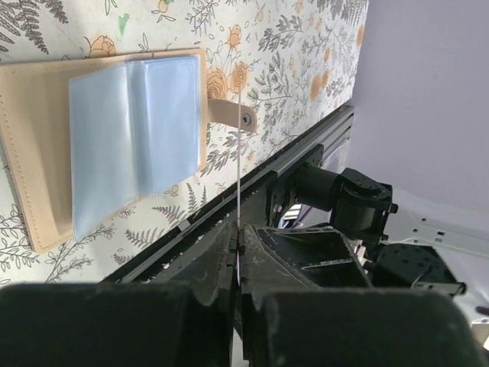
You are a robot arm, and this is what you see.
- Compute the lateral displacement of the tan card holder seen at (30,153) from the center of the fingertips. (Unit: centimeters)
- About 10.5 centimeters left.
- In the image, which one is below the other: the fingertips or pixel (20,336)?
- In the image, pixel (20,336) is below the fingertips.
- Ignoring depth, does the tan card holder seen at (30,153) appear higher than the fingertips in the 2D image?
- Yes.
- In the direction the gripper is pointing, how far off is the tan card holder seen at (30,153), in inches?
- 1.5 inches in the pointing direction.
